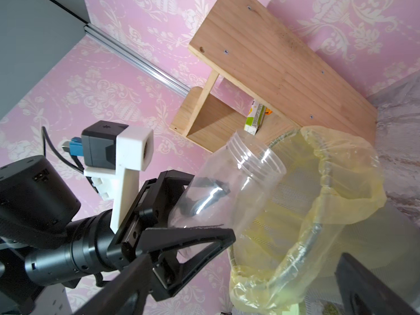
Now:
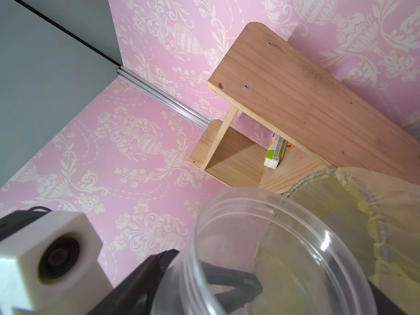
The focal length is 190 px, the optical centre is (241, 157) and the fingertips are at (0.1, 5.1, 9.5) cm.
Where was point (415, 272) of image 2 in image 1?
[346, 193]
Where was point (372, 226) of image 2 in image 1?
[322, 165]
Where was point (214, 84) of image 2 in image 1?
[195, 48]
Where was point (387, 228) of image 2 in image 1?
[331, 165]
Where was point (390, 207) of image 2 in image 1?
[335, 151]
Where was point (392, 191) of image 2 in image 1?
[339, 140]
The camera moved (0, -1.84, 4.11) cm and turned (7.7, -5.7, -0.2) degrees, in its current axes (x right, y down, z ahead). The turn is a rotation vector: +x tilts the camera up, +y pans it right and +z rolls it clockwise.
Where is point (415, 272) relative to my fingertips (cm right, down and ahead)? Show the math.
Match in image 1: (346, 193)
Lens distortion: small, but non-square pixels can throw off triangulation
Depth by eye ≈ 14.2 cm
Right of the camera ≈ 13.0 cm
Down from the camera ≈ 8.1 cm
From the fingertips = (right, down, depth) − fingertips = (13.0, 8.1, 14.2) − (0.1, 5.1, 9.5) = (12.9, 3.0, 4.7) cm
Is that point where the fingertips would close? no
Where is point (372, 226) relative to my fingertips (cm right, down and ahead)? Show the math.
Match in image 1: (322, 165)
Lens distortion: small, but non-square pixels can throw off triangulation
Depth by eye ≈ 16.7 cm
Right of the camera ≈ 11.6 cm
Down from the camera ≈ 5.7 cm
From the fingertips = (right, down, depth) − fingertips = (11.6, 5.7, 16.7) − (0.1, 5.1, 9.5) = (11.5, 0.6, 7.2) cm
Is that point where the fingertips would close? no
